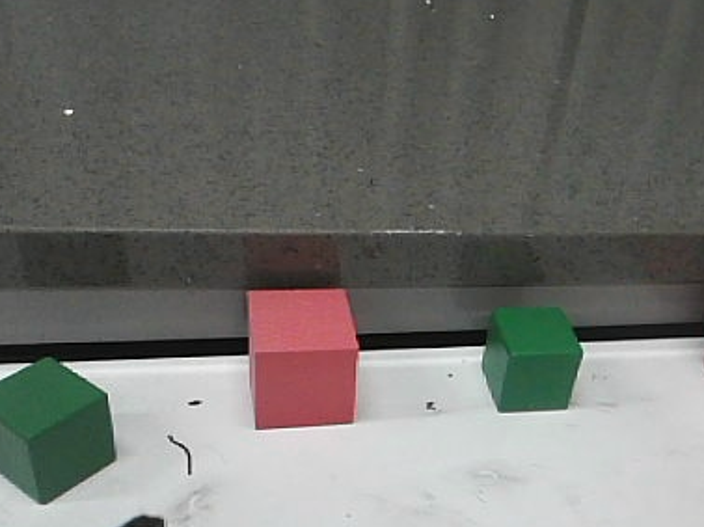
Q: Counting items across the picture from one side, which side, left or right, should you count from for the green cube at (x=43, y=421) to be counted after the pink cube at (x=304, y=347)?
A: Right
Q: A point one quarter of the way from the pink cube at (x=304, y=347) toward the green cube at (x=43, y=421) lies on which side of the pink cube at (x=304, y=347), right or left?
A: Left
